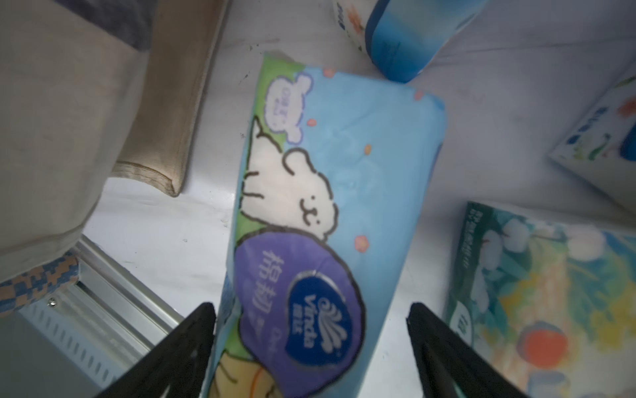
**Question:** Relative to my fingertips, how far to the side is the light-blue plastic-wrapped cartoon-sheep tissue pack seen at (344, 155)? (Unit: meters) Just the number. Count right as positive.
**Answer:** 0.009

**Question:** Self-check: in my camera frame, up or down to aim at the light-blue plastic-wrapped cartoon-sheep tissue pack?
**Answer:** up

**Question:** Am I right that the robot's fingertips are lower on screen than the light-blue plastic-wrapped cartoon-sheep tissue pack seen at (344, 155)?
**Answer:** yes

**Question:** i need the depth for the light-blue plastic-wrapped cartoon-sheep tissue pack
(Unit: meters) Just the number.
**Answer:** 0.061

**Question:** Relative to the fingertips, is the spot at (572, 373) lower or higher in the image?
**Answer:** lower

